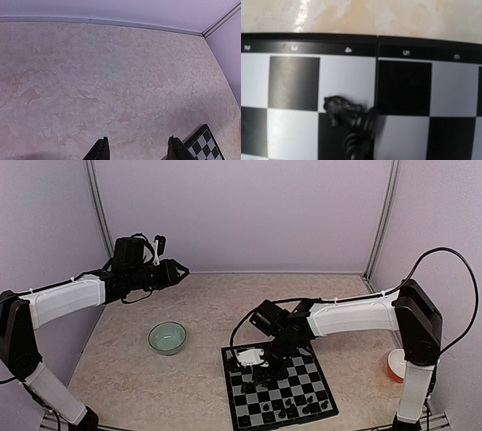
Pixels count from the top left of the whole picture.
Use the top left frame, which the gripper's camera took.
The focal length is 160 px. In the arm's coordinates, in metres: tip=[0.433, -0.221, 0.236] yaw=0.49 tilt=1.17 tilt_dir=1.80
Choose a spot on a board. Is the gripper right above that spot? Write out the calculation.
Board: at (210, 150)
Spot straight below the gripper: (75, 157)
Gap right in the image ≈ 0.371 m
Gap up in the image ≈ 0.018 m
Image right, in the arm's axes = (cos(yaw), sin(yaw)) = (cos(0.49), sin(0.49)) = (0.882, 0.471)
Image up, in the arm's axes = (-sin(yaw), cos(yaw)) = (-0.471, 0.882)
Move = gap right × image right + gap up × image up = 0.371 × (0.882, 0.471) + 0.018 × (-0.471, 0.882) = (0.319, 0.191) m
New position = tip + move = (0.433, -0.221) + (0.319, 0.191) = (0.752, -0.030) m
Distance to move = √(0.319² + 0.191²) = 0.372 m
Lined up (within 0.02 m)? 0.372 ≥ 0.02, so no
